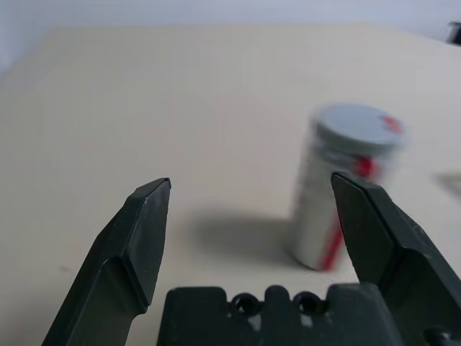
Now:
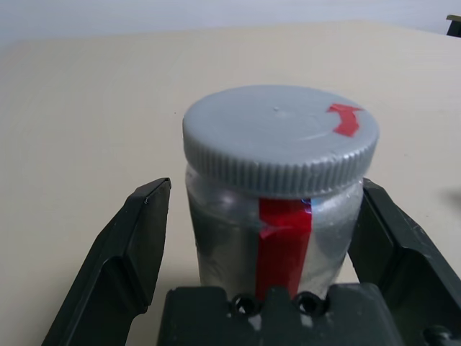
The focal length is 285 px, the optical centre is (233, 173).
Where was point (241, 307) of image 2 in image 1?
on the gripper
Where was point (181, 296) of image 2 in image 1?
on the gripper
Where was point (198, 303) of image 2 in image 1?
on the gripper
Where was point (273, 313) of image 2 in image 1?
on the gripper
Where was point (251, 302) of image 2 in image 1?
on the gripper
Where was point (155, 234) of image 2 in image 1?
on the gripper
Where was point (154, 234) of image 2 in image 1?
on the gripper
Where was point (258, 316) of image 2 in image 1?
on the gripper
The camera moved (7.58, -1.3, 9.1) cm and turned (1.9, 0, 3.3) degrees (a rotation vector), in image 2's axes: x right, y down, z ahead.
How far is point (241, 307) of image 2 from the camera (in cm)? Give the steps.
Match in image 1: it moves with the camera, so can't triangulate
Estimated depth ≈ 6.3 cm
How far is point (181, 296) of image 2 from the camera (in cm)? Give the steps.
Match in image 1: it moves with the camera, so can't triangulate
Estimated depth ≈ 6.3 cm
